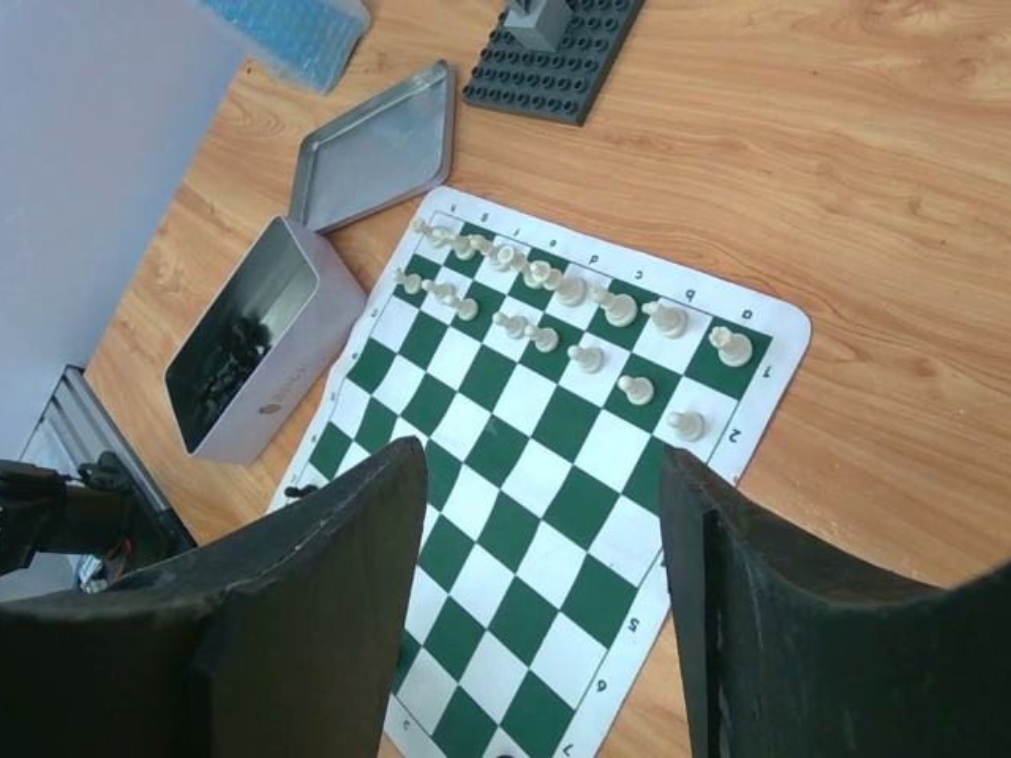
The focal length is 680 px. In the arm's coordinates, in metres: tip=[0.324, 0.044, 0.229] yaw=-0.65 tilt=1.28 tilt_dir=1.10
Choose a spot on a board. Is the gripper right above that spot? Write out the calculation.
Board: pixel (537, 592)
Going straight down, the gripper lands at: (785, 546)
Offset right in the picture ≈ -0.142 m
Offset up in the picture ≈ -0.018 m
Picture right, in the arm's axes = (cos(yaw), sin(yaw)) = (cos(-0.65), sin(-0.65)) = (0.796, -0.605)
Picture up, in the arm's axes = (-sin(yaw), cos(yaw)) = (0.605, 0.796)
Move = offset right · picture right + offset up · picture up = -0.142 · (0.796, -0.605) + (-0.018) · (0.605, 0.796) = (-0.124, 0.072) m
Target = tip + move = (0.324, 0.044) + (-0.124, 0.072) = (0.200, 0.116) m
Length of the move = √((-0.124)² + 0.072²) = 0.143 m
Lined up (within 0.02 m)? 0.143 ≥ 0.02, so no
